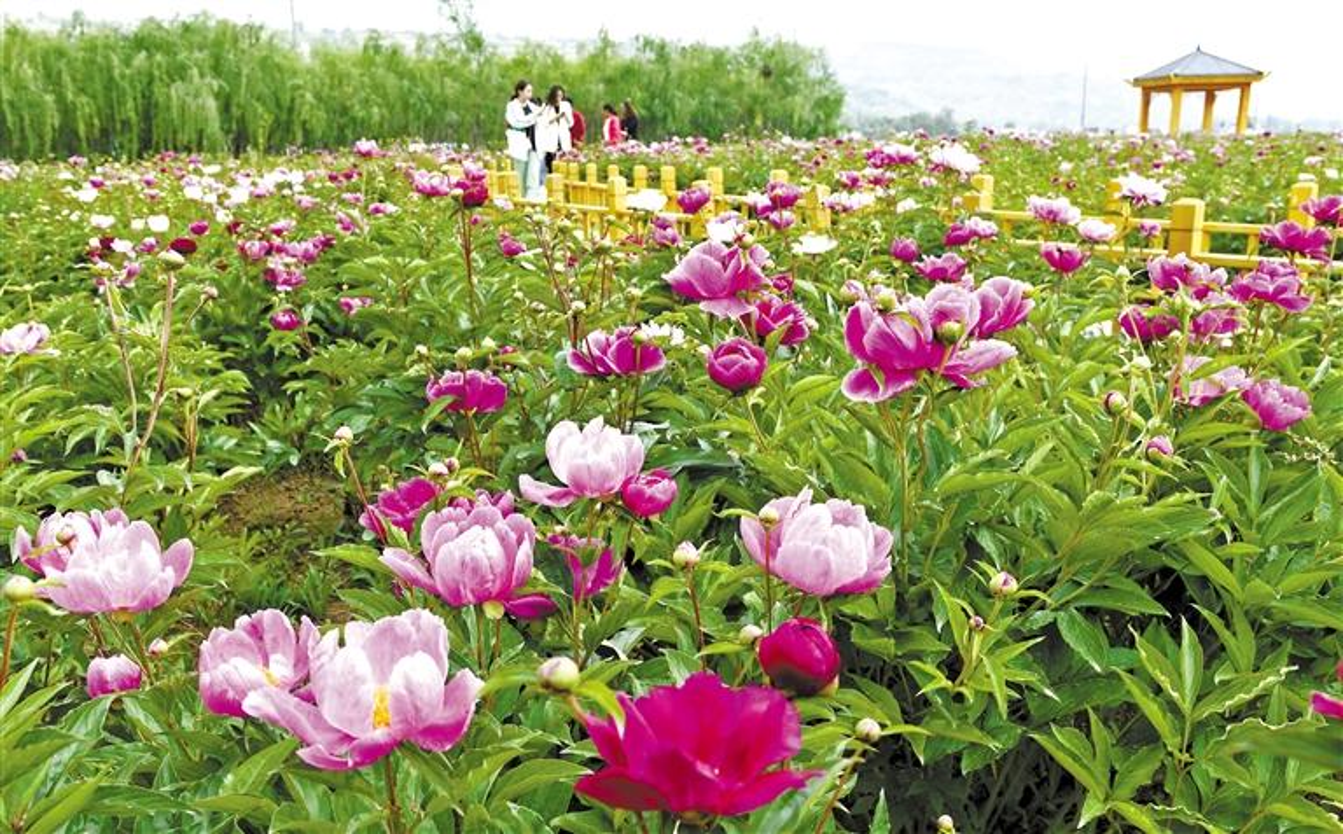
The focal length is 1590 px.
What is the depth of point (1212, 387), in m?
1.16
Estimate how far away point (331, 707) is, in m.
0.96
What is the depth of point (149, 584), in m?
1.02
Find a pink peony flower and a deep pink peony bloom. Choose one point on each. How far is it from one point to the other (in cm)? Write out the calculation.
Pink peony flower: pixel (375, 693), depth ~ 97.0 cm
Deep pink peony bloom: pixel (696, 750), depth ~ 94.9 cm
Difference across the image ~ 19.8 cm
Depth difference = 97.0 - 94.9 = 2.1 cm
Total distance = sqrt(difference across the image**2 + depth difference**2) = sqrt(19.8**2 + 2.1**2) = 19.9 cm
